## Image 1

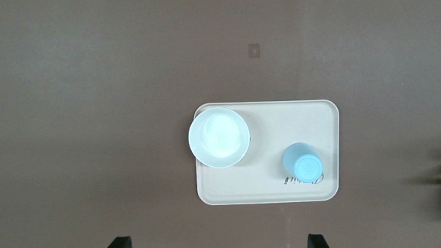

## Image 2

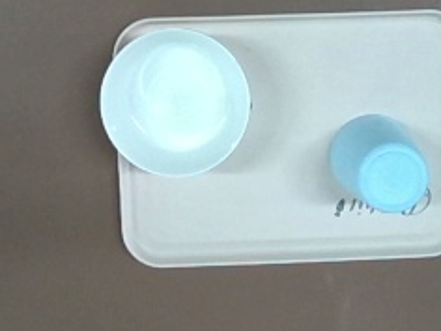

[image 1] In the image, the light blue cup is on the right.
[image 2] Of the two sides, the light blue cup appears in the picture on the right.
